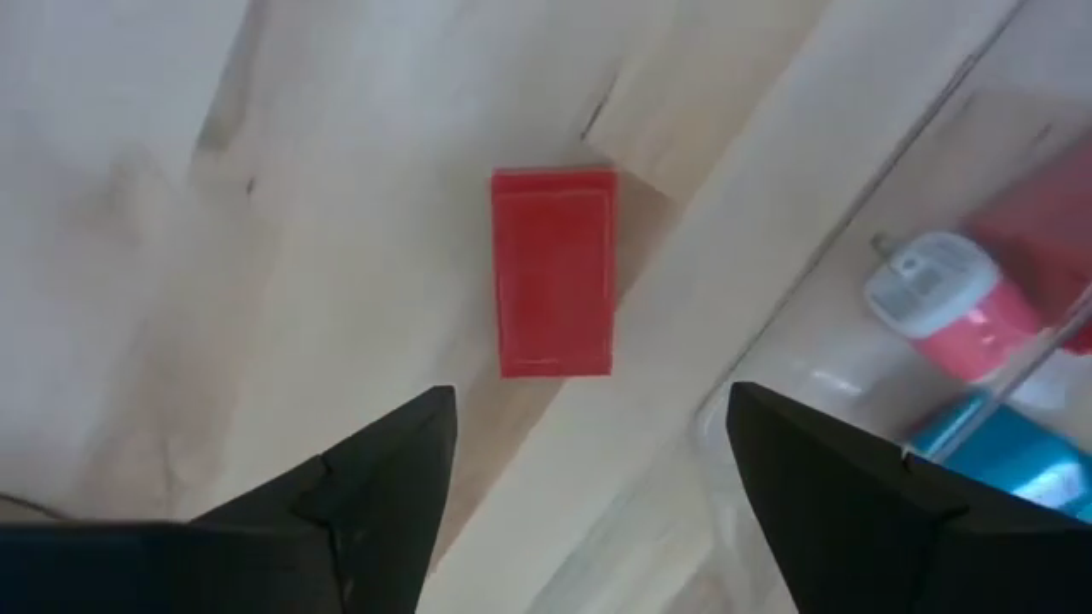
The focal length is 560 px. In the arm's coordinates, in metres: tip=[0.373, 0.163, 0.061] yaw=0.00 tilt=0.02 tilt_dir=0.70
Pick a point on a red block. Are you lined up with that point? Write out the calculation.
Red block: at (553, 270)
Spot straight below the gripper: (580, 305)
Offset right in the image ≈ -0.008 m
Offset up in the image ≈ 0.011 m
Image right, in the arm's axes = (cos(yaw), sin(yaw)) = (cos(0.00), sin(0.00)) = (1.000, 0.000)
Image up, in the arm's axes = (-sin(yaw), cos(yaw)) = (0.000, 1.000)
Move = offset right * image right + offset up * image up = -0.008 * (1.000, 0.000) + 0.011 * (0.000, 1.000) = (-0.008, 0.011) m
Target = tip + move = (0.373, 0.163) + (-0.008, 0.011) = (0.365, 0.174) m
Distance to move = sqrt((-0.008)^2 + 0.011^2) = 0.014 m
Lined up (within 0.02 m)? 0.014 < 0.02, so yes
